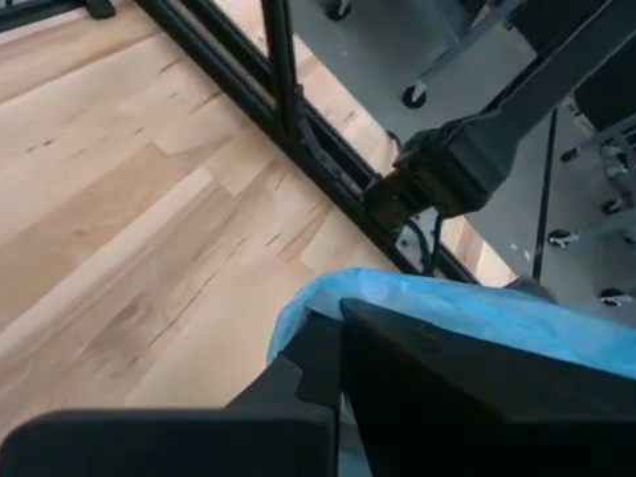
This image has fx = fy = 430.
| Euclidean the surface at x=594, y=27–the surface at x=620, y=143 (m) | 3.96 |
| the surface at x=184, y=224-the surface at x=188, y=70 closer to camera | surface at x=184, y=224 |
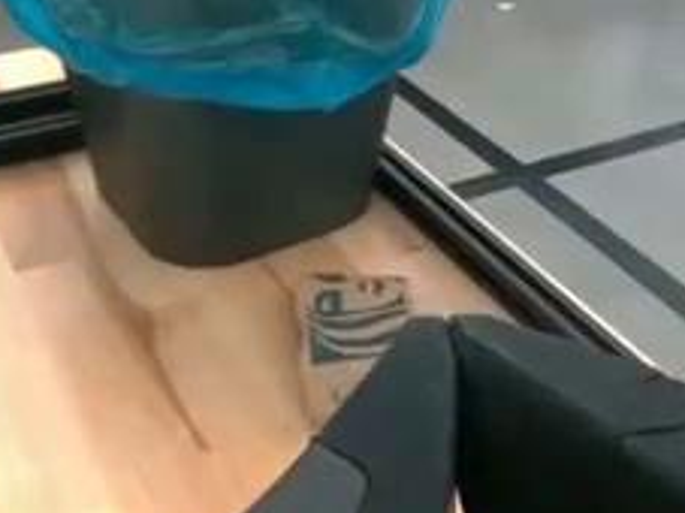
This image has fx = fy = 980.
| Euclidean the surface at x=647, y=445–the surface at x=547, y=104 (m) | 2.48 |
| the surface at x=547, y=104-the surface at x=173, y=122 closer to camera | surface at x=173, y=122 |
